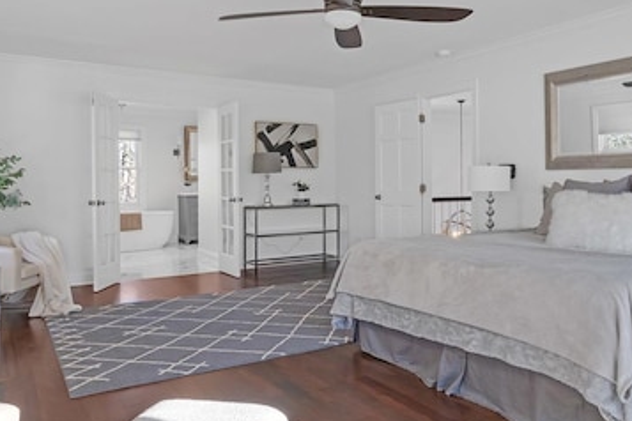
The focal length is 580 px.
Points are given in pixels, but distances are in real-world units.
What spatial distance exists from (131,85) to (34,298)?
2539 mm

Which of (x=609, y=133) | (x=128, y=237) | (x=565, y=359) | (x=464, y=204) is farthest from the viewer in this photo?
(x=128, y=237)

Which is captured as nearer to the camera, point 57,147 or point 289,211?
point 57,147

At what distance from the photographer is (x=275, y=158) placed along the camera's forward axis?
7.08 metres

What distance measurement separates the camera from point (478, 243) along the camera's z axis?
361 cm

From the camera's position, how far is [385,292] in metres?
3.40

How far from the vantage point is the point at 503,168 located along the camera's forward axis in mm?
4815

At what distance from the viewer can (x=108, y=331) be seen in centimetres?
444

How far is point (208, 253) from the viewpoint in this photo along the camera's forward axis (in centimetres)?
829

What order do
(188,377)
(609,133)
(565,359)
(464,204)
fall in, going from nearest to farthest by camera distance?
(565,359)
(188,377)
(609,133)
(464,204)

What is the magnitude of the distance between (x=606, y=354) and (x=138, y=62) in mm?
5500

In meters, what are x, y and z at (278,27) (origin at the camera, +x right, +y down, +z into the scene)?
(-0.29, -1.50, 4.73)

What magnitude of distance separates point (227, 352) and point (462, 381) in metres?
1.56

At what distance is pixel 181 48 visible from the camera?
5567 millimetres

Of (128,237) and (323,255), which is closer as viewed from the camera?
(323,255)

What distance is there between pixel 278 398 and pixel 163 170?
7.84 metres

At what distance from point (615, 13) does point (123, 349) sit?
4230 mm

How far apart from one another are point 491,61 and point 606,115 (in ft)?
4.46

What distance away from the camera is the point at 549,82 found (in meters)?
4.66

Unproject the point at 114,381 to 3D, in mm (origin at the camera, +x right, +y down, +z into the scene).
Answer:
(-1092, 934, 3361)

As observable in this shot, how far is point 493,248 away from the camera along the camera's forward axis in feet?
10.8

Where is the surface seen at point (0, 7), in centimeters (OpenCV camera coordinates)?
(-227, -148, 441)

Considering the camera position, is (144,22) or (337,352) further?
(144,22)
